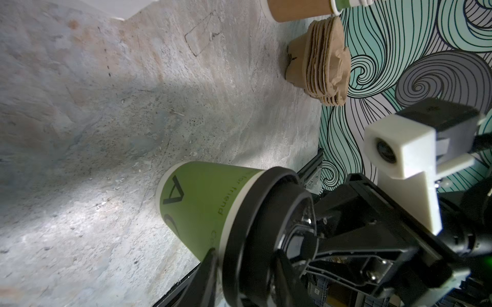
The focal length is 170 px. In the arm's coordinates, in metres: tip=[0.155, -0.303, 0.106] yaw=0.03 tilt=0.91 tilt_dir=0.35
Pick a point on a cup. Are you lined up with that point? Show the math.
Cup: pixel (197, 202)
Spot straight below the gripper: (240, 257)
Error right in the picture ≈ 0.004 m
Error up in the picture ≈ 0.018 m
Picture right, in the arm's axes = (cos(yaw), sin(yaw)) = (cos(0.03), sin(0.03)) = (1.000, 0.030)
Picture up, in the arm's axes = (-sin(yaw), cos(yaw)) = (-0.030, 1.000)
Move = error right × picture right + error up × picture up = 0.004 × (1.000, 0.030) + 0.018 × (-0.030, 1.000) = (0.003, 0.018) m
Target = tip + move = (0.155, -0.303) + (0.003, 0.018) = (0.158, -0.285) m
Distance to move = √(0.003² + 0.018²) = 0.018 m
Lined up (within 0.02 m)? 0.018 < 0.02, so yes
